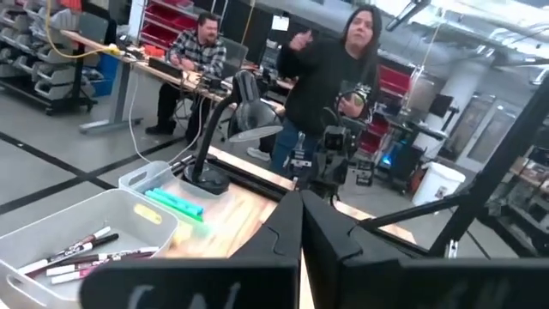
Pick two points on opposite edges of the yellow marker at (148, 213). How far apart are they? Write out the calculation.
True size ≈ 5.5 cm
Edges: (134, 206), (161, 220)
Apparent size = √((161 - 134)² + (220 - 206)²) = 30 px
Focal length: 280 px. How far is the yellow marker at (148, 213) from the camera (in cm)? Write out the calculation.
Depth = focal length × true size / apparent size = 280 × 5.5 / 30 = 51.3 cm
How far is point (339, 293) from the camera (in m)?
0.062
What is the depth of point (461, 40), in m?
4.034
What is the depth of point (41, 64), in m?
2.465
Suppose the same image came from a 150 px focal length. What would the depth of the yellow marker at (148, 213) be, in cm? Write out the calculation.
Depth = focal length × true size / apparent size = 150 × 5.5 / 30 = 27.5 cm
